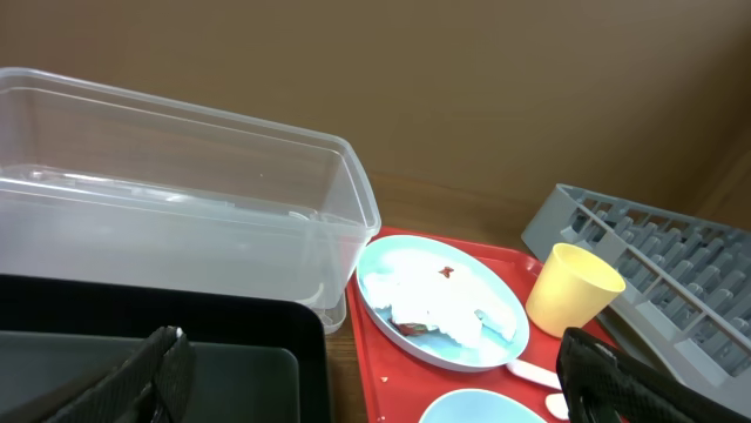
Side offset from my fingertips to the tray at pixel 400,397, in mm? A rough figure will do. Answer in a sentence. In the left-right direction, the tray at pixel 400,397 is displaced from the claw by 20 millimeters right.
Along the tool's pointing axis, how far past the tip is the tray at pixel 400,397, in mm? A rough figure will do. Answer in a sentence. In the pointing direction, the distance still to close between the jaws and the tray at pixel 400,397 is 128 millimeters.
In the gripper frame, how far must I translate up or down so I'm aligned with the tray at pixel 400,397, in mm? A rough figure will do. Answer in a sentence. In tool coordinates, the vertical delta from the gripper's pointing axis to the tray at pixel 400,397 is 183 millimeters down.
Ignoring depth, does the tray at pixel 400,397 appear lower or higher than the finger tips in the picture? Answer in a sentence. In the picture, the tray at pixel 400,397 appears lower than the finger tips.
